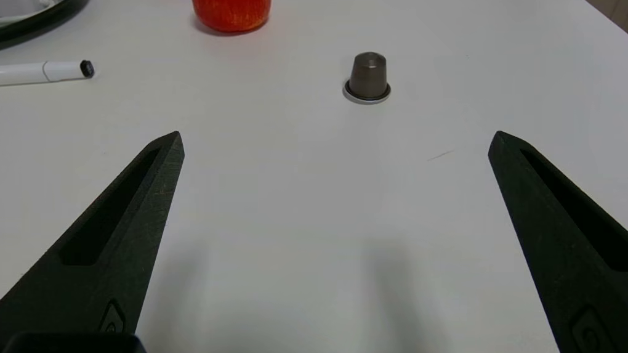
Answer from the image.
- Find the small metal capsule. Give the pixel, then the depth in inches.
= (368,78), 11 inches
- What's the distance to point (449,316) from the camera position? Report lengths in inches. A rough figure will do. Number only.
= 7
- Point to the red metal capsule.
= not in frame
